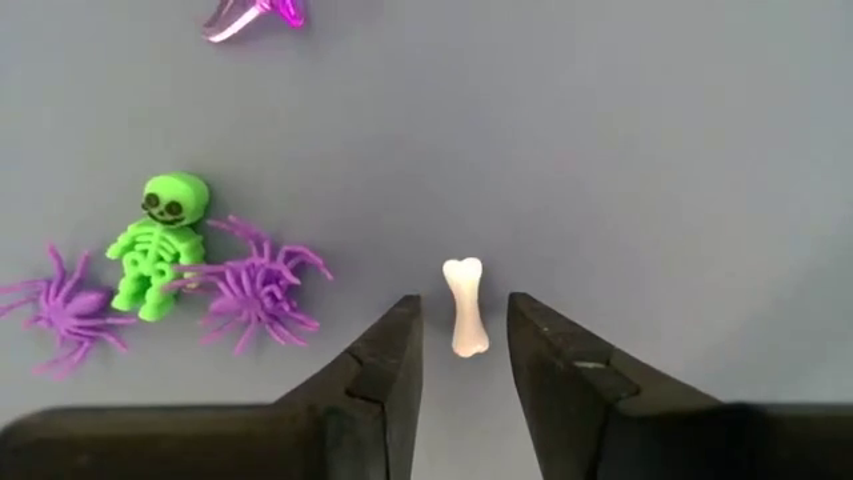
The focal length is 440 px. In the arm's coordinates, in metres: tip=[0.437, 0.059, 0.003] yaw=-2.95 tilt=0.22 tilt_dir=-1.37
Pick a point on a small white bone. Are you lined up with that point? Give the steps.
Small white bone: at (465, 306)
Going straight down, the gripper lands at: (470, 313)
Gap right in the image ~ -0.002 m
Gap up in the image ~ 0.002 m
Image right, in the arm's axes = (cos(yaw), sin(yaw)) = (cos(-2.95), sin(-2.95)) = (-0.982, -0.190)
Image up, in the arm's axes = (-sin(yaw), cos(yaw)) = (0.190, -0.982)
Move = gap right * image right + gap up * image up = -0.002 * (-0.982, -0.190) + 0.002 * (0.190, -0.982) = (0.002, -0.002) m
New position = tip + move = (0.437, 0.059) + (0.002, -0.002) = (0.439, 0.057) m
Length of the move = sqrt(0.002**2 + (-0.002)**2) = 0.003 m
Lined up (within 0.02 m)? 0.003 < 0.02, so yes
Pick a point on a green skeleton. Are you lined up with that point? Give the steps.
Green skeleton: at (157, 246)
Going straight down, the gripper lands at: (470, 313)
Gap right in the image ~ -0.070 m
Gap up in the image ~ 0.019 m
Image right, in the arm's axes = (cos(yaw), sin(yaw)) = (cos(-2.95), sin(-2.95)) = (-0.982, -0.190)
Image up, in the arm's axes = (-sin(yaw), cos(yaw)) = (0.190, -0.982)
Move = gap right * image right + gap up * image up = -0.070 * (-0.982, -0.190) + 0.019 * (0.190, -0.982) = (0.072, -0.005) m
New position = tip + move = (0.437, 0.059) + (0.072, -0.005) = (0.509, 0.054) m
Length of the move = sqrt(0.072**2 + (-0.005)**2) = 0.072 m
Lined up (within 0.02 m)? 0.072 >= 0.02, so no
